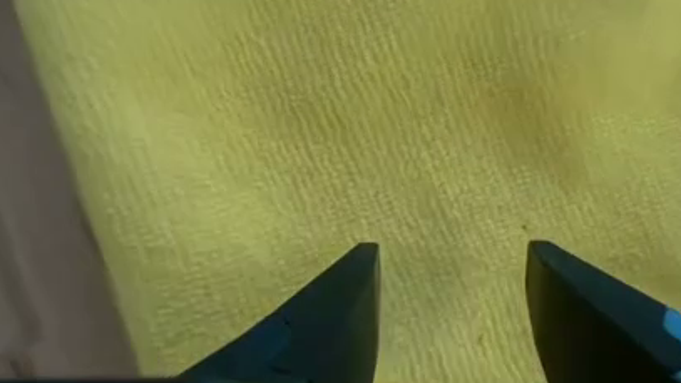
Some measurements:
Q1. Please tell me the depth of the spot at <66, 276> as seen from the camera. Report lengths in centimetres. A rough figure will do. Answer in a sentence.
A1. The range from the camera to the spot at <66, 276> is 13 centimetres.

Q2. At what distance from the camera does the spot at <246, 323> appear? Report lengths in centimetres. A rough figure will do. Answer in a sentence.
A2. Measured from the camera, the spot at <246, 323> is 13 centimetres away.

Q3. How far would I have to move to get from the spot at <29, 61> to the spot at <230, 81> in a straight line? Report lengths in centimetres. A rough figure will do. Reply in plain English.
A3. Straight-line distance, the spot at <29, 61> to the spot at <230, 81>: 4 centimetres.

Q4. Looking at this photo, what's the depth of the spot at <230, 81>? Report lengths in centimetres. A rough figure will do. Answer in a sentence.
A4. The distance between the lens and the spot at <230, 81> is 12 centimetres.

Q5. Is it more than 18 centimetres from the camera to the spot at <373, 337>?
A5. Nope

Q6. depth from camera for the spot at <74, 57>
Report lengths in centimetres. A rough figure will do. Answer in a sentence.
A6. The spot at <74, 57> is at a depth of 12 centimetres.

